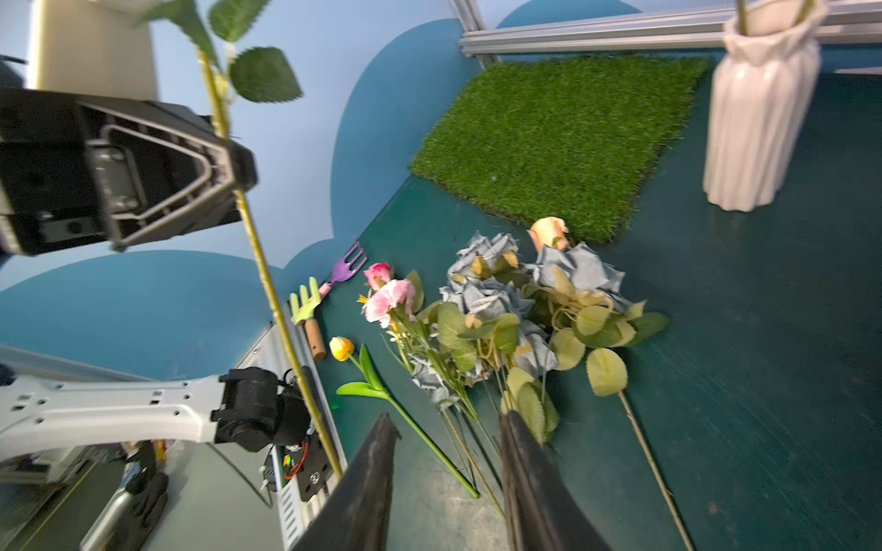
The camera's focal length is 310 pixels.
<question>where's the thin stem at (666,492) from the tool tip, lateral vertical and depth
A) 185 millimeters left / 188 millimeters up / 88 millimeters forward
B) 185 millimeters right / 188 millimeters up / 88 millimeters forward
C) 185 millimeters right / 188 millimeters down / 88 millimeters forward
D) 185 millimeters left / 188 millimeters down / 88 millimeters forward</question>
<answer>C</answer>
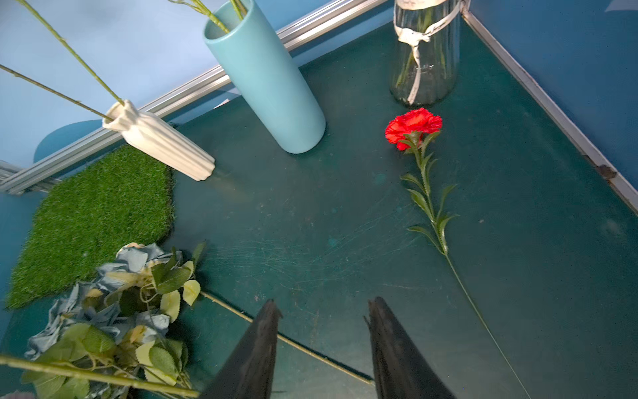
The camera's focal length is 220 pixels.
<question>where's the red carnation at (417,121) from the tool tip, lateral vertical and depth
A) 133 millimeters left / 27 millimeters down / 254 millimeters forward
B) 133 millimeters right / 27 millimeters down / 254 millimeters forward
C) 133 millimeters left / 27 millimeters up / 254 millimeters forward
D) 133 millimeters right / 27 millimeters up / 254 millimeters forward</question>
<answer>D</answer>
